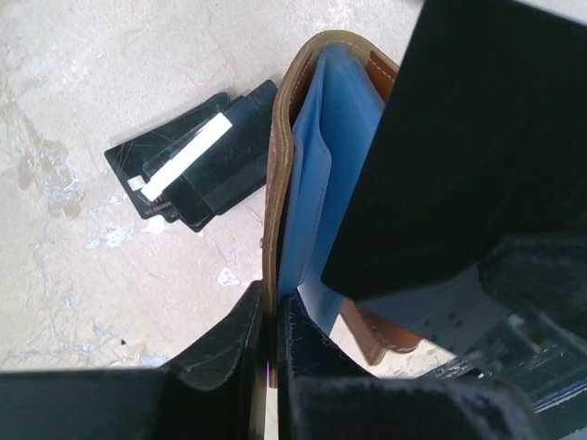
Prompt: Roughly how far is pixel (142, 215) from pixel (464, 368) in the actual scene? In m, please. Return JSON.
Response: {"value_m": 0.302}

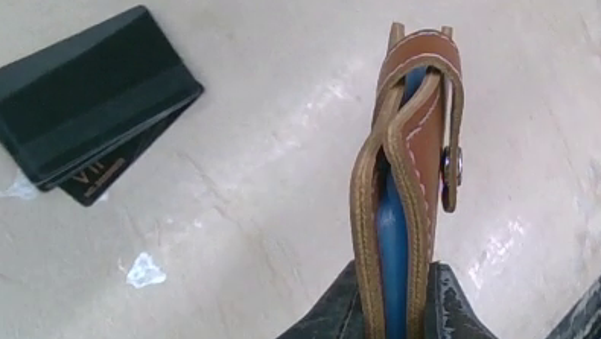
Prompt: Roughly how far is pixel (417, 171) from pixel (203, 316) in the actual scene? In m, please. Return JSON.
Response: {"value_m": 0.252}

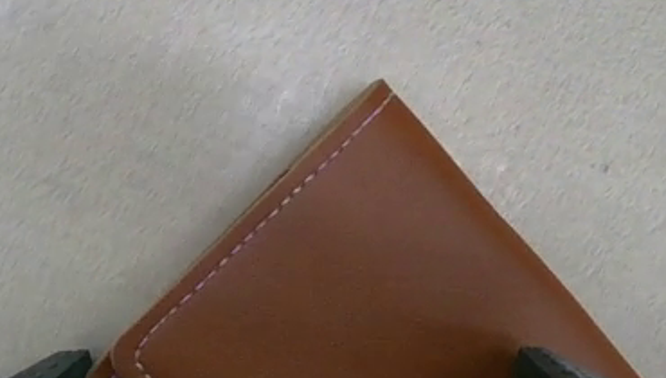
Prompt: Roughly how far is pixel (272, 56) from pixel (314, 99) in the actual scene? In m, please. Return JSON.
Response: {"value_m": 0.012}

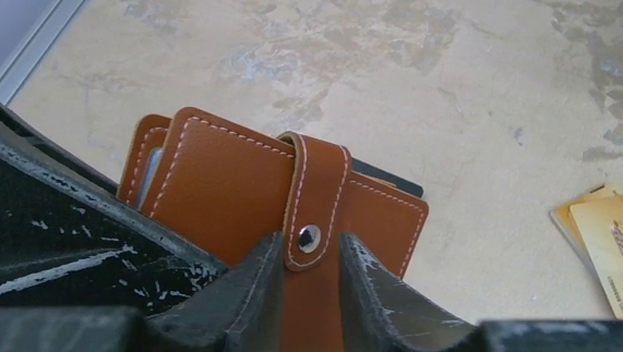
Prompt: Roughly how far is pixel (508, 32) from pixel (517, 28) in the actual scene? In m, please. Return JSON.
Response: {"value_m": 0.009}

